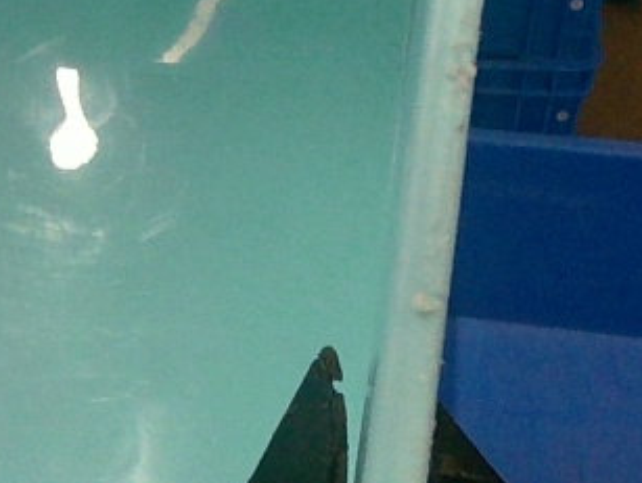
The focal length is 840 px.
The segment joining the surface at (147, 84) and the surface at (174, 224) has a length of 3 centimetres.
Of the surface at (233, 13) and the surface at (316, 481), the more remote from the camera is the surface at (233, 13).
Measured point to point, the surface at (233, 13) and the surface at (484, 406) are 53 centimetres apart.
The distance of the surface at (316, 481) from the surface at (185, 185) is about 10 centimetres.
